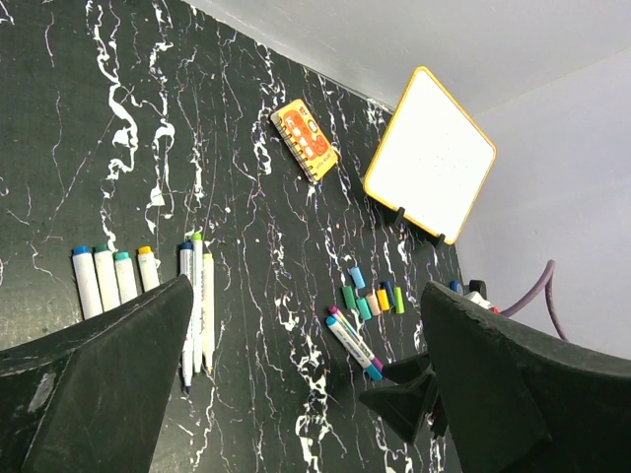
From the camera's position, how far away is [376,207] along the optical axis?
2.121 ft

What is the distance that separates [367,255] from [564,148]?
19.58 inches

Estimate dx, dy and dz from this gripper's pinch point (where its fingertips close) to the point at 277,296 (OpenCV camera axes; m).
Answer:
(-0.033, 0.046, 0.292)

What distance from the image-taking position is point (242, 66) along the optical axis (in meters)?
0.49

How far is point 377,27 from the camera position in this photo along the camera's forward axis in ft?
1.89

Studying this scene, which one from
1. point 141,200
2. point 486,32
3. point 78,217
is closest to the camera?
point 78,217

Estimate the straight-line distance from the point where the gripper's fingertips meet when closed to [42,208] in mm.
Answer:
250

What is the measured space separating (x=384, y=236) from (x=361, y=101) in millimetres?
259

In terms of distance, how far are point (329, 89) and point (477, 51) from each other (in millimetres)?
277

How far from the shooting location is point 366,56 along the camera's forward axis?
64.0cm

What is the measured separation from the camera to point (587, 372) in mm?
61

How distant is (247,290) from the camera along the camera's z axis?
0.41 meters

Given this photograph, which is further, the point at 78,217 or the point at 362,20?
the point at 362,20

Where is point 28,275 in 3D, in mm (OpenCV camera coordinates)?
(-201, 26, 274)

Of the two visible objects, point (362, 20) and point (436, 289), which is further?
point (362, 20)

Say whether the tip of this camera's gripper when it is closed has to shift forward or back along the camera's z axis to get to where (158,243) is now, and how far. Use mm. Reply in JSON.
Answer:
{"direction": "forward", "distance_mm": 203}

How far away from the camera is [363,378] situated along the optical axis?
51.3cm

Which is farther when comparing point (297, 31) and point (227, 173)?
point (297, 31)

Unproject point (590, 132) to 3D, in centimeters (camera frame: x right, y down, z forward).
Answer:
(54.1, -20.5, 73.4)

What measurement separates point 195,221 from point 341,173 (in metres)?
0.28

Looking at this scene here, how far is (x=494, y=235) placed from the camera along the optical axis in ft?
2.74

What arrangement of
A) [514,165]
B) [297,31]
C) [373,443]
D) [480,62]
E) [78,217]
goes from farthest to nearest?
[514,165]
[480,62]
[297,31]
[373,443]
[78,217]

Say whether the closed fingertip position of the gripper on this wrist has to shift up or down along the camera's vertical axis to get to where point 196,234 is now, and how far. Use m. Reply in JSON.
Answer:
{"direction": "up", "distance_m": 0.024}

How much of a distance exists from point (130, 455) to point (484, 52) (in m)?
0.78

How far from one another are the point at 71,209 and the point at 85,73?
0.13m

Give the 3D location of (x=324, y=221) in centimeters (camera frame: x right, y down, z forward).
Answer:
(2.3, -2.5, 53.7)

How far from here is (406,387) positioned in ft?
1.35
